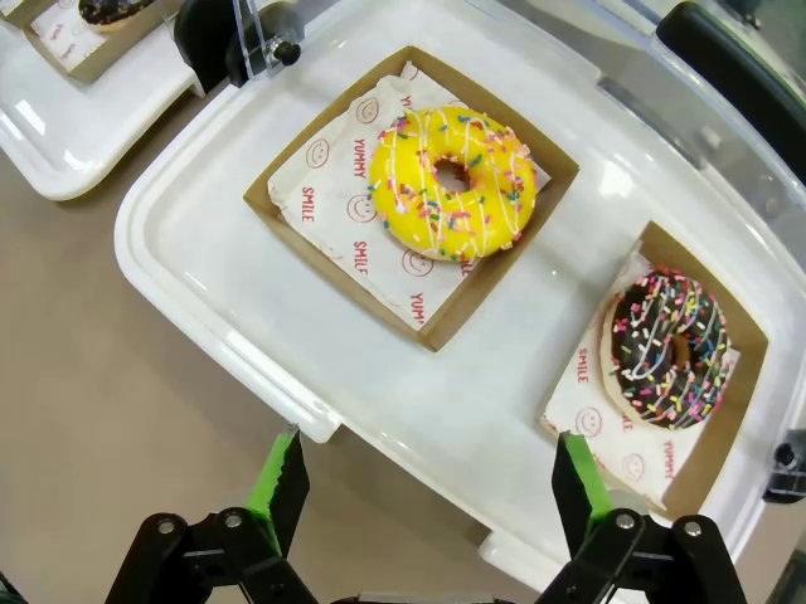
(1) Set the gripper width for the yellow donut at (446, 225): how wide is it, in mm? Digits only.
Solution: 90
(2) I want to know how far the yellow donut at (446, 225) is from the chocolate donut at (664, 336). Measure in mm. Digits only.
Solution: 136
